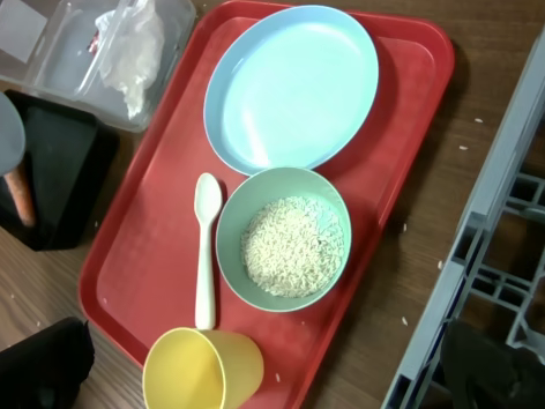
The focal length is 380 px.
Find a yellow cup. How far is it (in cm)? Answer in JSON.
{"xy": [202, 373], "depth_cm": 32.6}
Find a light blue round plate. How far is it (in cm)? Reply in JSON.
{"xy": [295, 77], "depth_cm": 38.5}
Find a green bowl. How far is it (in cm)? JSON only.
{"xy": [274, 184], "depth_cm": 33.4}
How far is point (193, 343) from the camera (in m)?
0.30
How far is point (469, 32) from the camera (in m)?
0.32
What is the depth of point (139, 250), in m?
0.43
